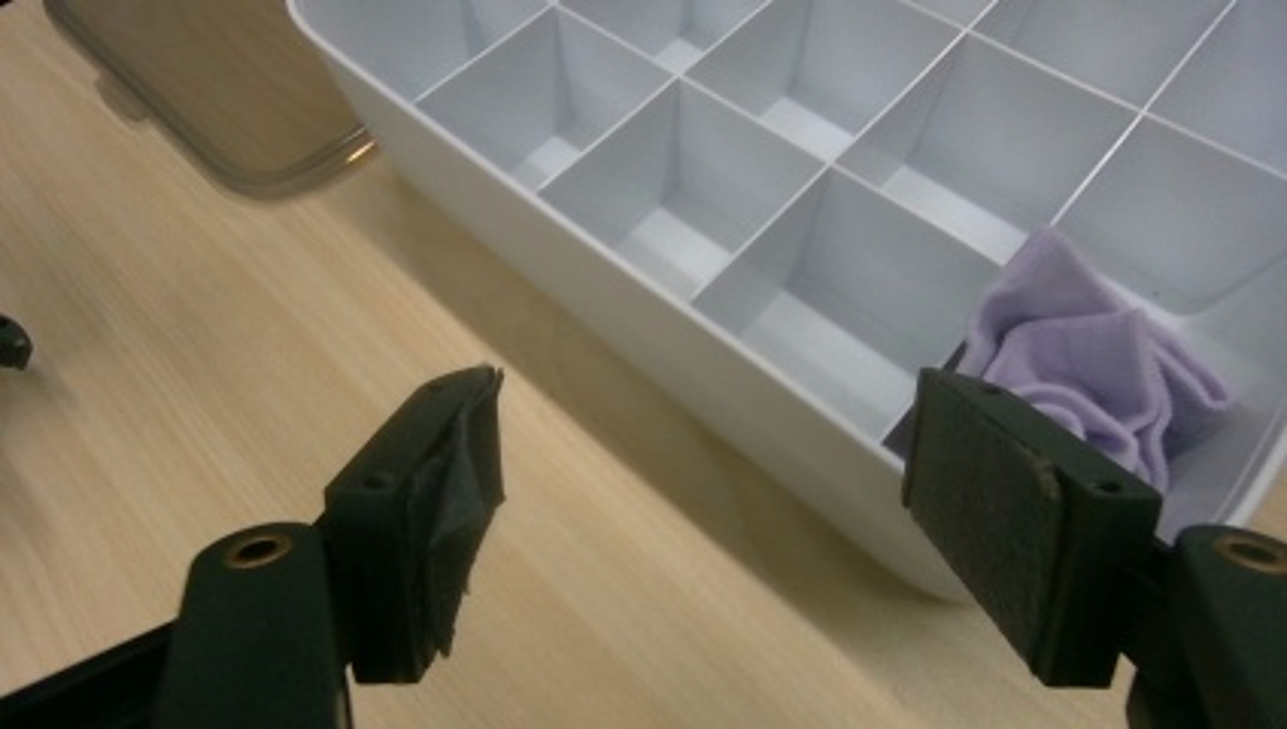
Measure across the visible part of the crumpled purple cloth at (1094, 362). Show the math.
Actual size ≈ 5.3 cm
Edge pixels: (992, 289), (1175, 420)
Size in pixels = √((1175 - 992)² + (420 - 289)²) = 225 px
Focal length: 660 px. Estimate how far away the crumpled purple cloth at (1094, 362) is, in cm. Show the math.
Distance = focal length · actual size / size in pixels = 660 · 5.3 / 225 = 15.5 cm
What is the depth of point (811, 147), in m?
0.275
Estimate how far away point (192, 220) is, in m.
0.277
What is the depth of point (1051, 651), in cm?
7.0
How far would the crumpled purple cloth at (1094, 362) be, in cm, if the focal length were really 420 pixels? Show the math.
Distance = focal length · actual size / size in pixels = 420 · 5.3 / 225 = 9.9 cm
